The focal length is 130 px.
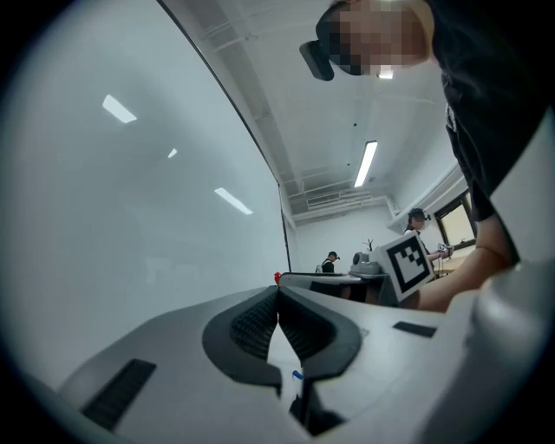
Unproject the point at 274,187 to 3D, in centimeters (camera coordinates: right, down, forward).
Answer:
(-1.1, -15.3, 56.7)

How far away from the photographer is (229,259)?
19.2 centimetres

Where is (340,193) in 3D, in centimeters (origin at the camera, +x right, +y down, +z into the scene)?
(183.9, -82.5, 352.6)

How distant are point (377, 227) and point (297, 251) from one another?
8.450 feet

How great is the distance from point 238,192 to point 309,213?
12.055 feet

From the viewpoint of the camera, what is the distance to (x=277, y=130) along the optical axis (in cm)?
206.0

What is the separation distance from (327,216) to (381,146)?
8.015 ft

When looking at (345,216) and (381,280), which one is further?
(345,216)

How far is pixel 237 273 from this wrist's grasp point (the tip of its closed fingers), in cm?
12.2

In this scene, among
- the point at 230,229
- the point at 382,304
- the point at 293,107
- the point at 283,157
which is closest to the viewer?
the point at 382,304

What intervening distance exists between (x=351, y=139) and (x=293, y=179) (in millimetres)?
1666

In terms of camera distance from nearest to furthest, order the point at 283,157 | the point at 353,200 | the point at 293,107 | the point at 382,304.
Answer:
the point at 382,304, the point at 293,107, the point at 283,157, the point at 353,200

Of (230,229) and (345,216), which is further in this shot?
(345,216)

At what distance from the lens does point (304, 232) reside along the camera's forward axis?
4.02m

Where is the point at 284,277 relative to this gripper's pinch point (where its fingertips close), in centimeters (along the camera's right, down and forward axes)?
(0.1, 1.8, 5.2)

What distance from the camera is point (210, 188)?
0.589 ft

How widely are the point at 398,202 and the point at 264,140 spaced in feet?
13.47

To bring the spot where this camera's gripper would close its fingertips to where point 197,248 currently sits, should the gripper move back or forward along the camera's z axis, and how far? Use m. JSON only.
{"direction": "forward", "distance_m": 0.029}

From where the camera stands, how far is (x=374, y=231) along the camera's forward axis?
338.6cm

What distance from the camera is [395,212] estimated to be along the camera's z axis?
300.4 cm

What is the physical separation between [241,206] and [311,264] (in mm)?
3698

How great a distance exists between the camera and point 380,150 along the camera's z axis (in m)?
2.33

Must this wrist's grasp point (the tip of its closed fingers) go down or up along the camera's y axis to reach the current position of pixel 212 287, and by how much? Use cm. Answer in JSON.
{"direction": "down", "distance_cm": 2.8}

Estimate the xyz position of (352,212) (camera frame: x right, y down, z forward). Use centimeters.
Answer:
(239.4, -29.6, 379.8)

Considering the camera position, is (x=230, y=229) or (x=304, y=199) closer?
(x=230, y=229)

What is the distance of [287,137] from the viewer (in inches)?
83.59

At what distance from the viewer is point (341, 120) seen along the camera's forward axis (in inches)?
73.34
